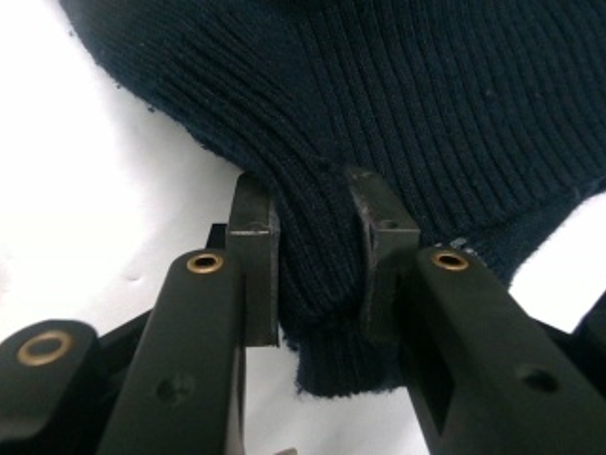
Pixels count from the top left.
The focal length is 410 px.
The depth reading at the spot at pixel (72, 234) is 121 mm.
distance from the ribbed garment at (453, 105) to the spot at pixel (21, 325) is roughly 142 mm
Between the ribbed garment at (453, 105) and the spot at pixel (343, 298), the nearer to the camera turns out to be the spot at pixel (343, 298).
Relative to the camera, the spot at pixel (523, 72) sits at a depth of 127 mm.
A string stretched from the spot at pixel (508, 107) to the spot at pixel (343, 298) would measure 79 mm.
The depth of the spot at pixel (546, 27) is 132 mm.
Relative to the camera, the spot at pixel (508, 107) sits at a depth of 125 mm.
